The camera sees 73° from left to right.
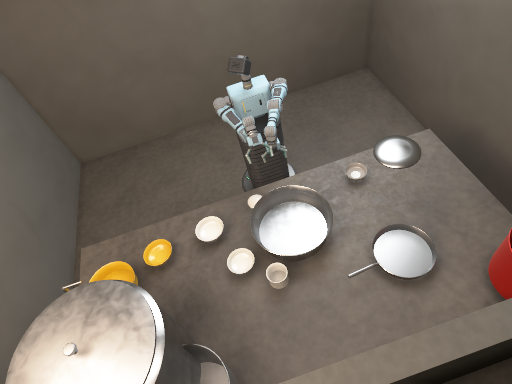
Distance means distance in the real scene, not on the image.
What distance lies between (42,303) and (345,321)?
7.300 ft

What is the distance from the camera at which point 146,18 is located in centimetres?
306.9

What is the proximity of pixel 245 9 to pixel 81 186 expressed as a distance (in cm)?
253.1

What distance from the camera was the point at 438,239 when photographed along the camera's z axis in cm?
188.0

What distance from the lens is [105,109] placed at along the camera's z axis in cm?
360.6

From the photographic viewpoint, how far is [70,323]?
135.0 centimetres

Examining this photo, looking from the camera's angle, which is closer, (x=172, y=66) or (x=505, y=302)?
(x=505, y=302)

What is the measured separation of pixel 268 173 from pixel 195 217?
0.729 m

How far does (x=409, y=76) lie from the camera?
11.034ft

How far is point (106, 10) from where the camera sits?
2935mm

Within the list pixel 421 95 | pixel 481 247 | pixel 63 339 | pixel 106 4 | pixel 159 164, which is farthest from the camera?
pixel 159 164

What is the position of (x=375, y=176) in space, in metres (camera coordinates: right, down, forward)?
(0.769, -0.100, 2.208)

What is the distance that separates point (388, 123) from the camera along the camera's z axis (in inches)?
139.16

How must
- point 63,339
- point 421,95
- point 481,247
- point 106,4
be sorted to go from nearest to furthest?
point 63,339 → point 481,247 → point 106,4 → point 421,95

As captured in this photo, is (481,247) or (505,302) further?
(481,247)

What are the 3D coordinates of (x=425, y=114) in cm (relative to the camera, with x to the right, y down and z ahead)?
(163.8, -74.9, 331.7)

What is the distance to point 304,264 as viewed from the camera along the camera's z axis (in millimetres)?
1931

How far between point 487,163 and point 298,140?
168.2 centimetres

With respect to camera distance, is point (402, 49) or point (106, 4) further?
point (402, 49)

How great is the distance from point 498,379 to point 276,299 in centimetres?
150.3

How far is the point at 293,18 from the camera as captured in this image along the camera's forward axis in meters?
3.446

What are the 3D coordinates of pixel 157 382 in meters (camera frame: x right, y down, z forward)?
(-0.355, 0.686, 1.235)

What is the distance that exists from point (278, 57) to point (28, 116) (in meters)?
2.557
